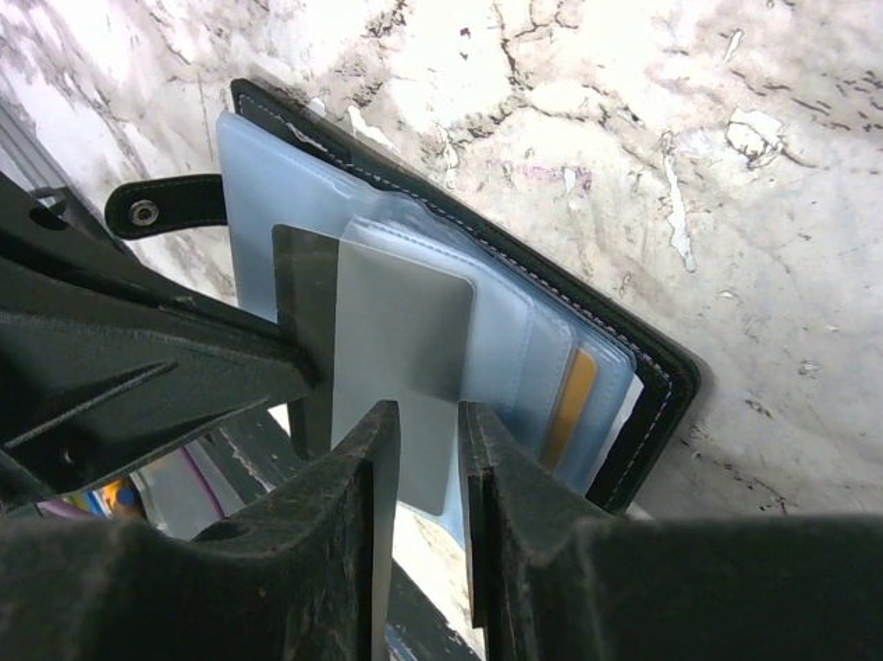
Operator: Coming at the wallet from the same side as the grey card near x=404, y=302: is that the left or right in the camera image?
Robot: left
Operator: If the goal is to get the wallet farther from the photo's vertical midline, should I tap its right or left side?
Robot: left
